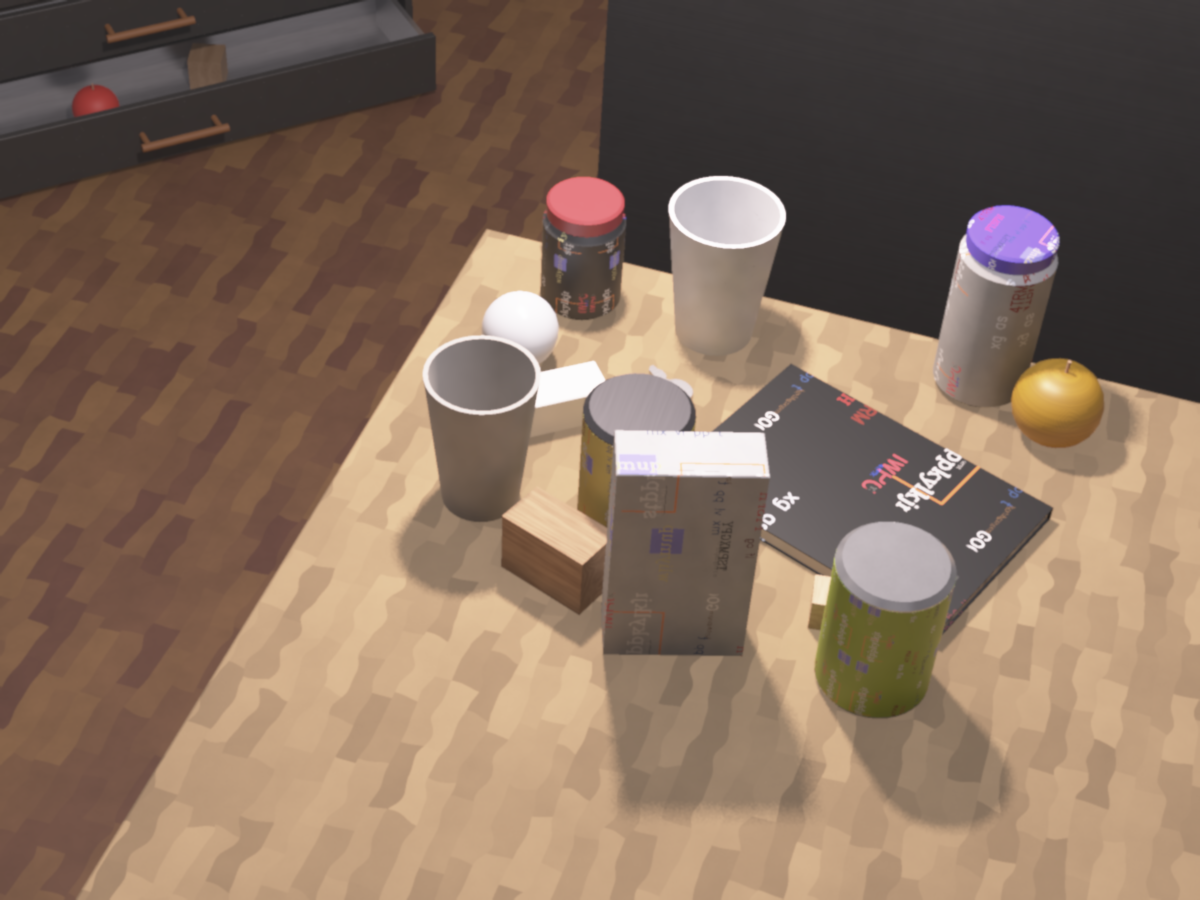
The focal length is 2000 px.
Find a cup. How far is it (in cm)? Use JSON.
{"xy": [481, 438], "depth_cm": 130.3}
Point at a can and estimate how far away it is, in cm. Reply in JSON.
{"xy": [883, 619], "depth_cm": 119.5}
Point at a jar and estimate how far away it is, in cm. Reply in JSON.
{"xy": [583, 248], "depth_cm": 147.3}
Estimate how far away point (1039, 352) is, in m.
1.95
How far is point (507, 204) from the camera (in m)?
2.73
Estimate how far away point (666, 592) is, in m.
1.25
